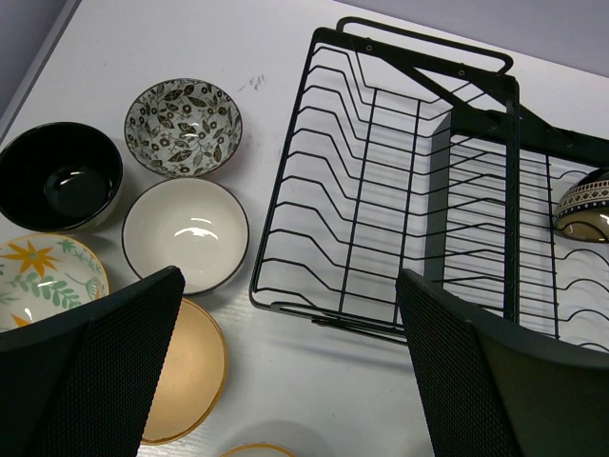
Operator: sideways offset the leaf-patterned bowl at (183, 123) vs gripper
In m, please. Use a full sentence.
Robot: The left-right offset of the leaf-patterned bowl at (183, 123) with respect to the end effector is 0.135 m left.
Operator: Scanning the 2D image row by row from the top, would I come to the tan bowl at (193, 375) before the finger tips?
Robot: No.
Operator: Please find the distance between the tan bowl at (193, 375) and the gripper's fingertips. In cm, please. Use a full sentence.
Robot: Measured from the fingertips, the tan bowl at (193, 375) is 25.1 cm away.
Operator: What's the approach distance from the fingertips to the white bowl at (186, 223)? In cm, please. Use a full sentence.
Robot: Counting only the direction the gripper points, the white bowl at (186, 223) is ahead of the jaw tips by 17.6 cm.
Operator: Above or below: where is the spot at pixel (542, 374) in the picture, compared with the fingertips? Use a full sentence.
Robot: The spot at pixel (542, 374) appears below the fingertips in the picture.
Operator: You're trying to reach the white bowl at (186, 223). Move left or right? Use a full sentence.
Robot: In this image, the white bowl at (186, 223) sits on the gripper's left.
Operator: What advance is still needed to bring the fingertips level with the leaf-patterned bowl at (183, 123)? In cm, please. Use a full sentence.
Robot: The gripper's remaining advance to be level with the leaf-patterned bowl at (183, 123) is 28.4 cm.
